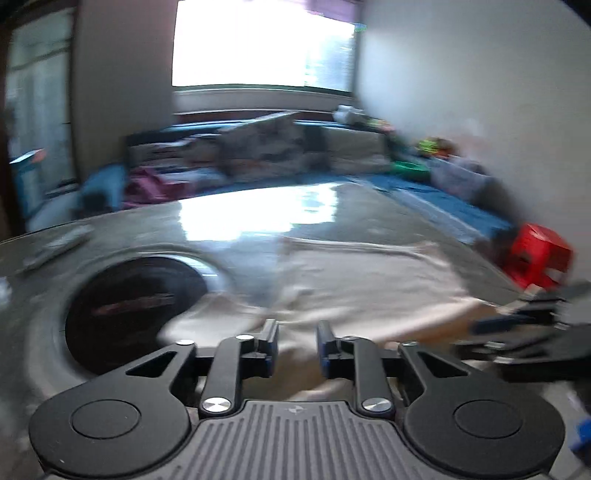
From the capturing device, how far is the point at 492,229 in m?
1.413

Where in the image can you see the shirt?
(369, 281)

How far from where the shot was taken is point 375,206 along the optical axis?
2.159 feet

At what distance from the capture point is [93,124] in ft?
4.574

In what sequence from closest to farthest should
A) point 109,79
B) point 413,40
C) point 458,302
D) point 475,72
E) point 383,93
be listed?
point 458,302 → point 109,79 → point 475,72 → point 413,40 → point 383,93

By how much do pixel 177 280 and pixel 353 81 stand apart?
3.513 meters

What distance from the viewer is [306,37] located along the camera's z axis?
7.778ft

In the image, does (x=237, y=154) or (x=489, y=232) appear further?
(x=237, y=154)

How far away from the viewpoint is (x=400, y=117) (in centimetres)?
247.0

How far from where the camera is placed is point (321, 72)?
271.0cm

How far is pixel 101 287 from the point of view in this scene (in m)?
0.339

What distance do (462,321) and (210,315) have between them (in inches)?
12.32

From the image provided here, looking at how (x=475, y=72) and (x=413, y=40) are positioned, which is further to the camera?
(x=413, y=40)

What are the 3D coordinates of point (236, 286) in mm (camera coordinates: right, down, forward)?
(-84, 37, 372)

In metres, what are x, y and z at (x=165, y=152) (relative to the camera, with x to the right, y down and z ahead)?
(-0.888, -0.721, 1.589)

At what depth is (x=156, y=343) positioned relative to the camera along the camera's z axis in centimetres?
27.5

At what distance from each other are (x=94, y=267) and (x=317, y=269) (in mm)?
377

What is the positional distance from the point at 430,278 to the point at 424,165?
2126mm

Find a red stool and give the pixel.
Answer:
[535, 255]
